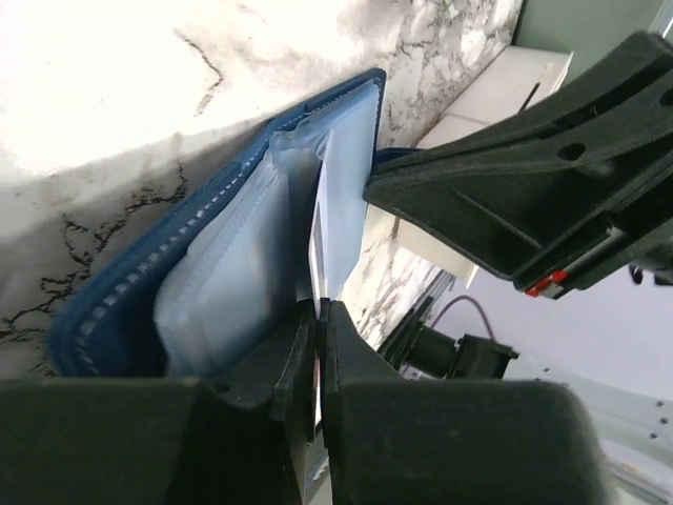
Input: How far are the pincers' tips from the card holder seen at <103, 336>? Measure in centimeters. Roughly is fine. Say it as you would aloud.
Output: Nine centimetres.
